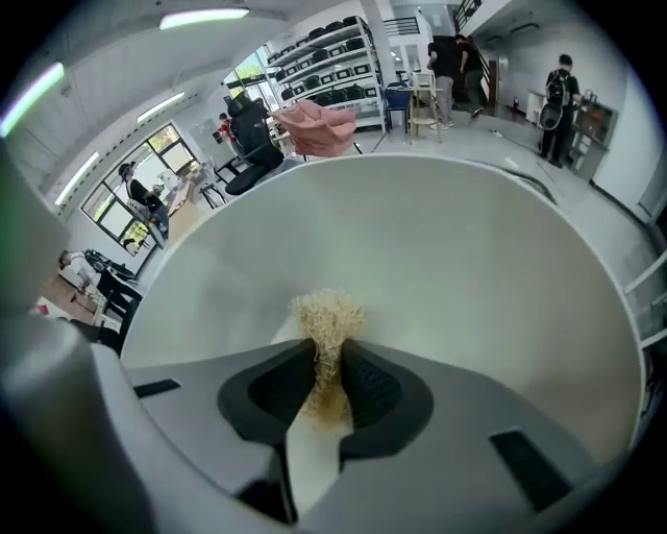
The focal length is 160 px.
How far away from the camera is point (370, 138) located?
2190 millimetres

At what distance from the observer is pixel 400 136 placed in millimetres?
2100

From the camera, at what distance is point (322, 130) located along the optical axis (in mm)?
1198

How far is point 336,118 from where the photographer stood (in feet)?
4.588

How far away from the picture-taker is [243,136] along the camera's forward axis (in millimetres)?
1140

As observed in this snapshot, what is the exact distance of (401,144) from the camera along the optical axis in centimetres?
187.0
